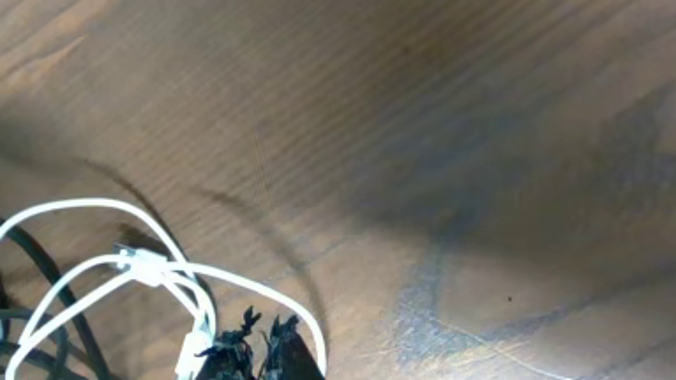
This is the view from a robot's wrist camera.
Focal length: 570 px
- camera range to the spot at (23, 126) (cm): 29.0
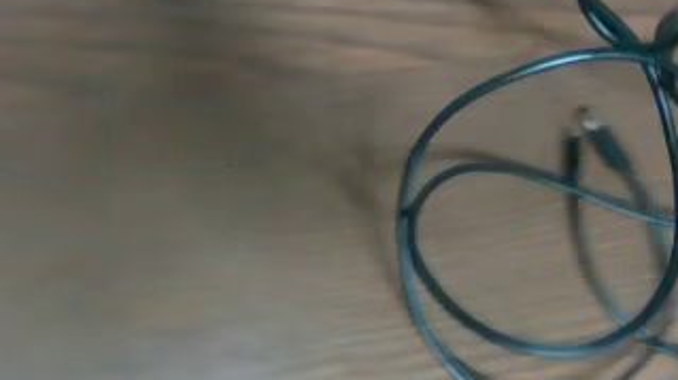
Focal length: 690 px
- camera range to the spot at (664, 128) (cm): 40.0
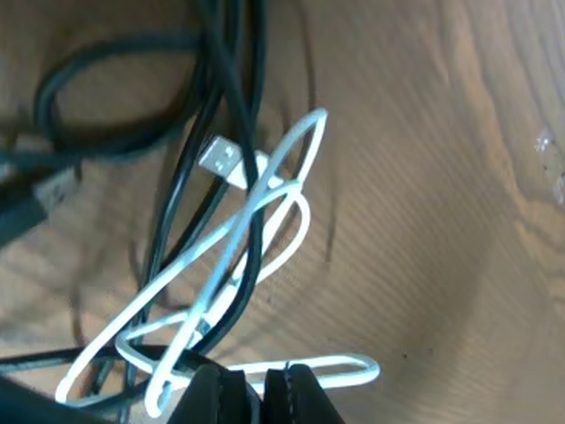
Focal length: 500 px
- camera range to the spot at (276, 36) (cm): 17.5
